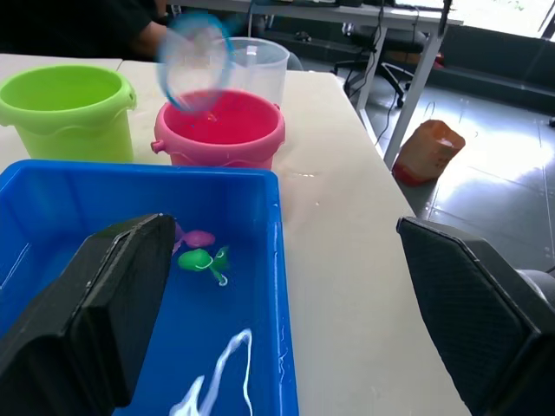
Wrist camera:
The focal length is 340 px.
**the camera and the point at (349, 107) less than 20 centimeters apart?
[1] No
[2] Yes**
[1] No

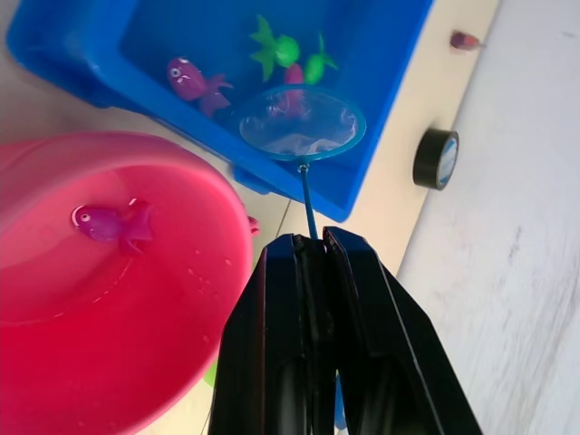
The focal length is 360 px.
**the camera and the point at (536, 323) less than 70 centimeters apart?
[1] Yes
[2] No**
[1] Yes

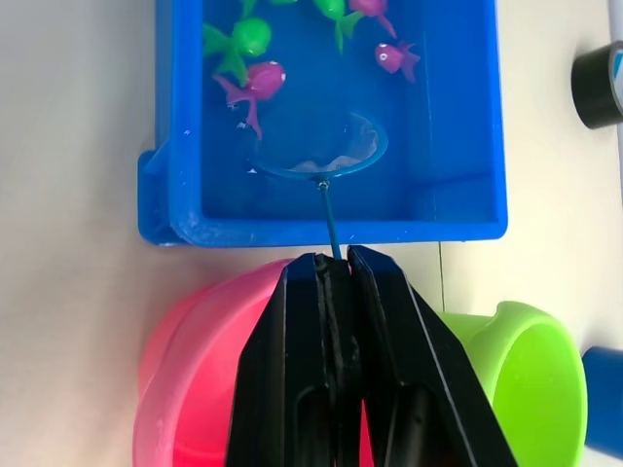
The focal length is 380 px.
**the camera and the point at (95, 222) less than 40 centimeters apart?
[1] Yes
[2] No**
[1] Yes

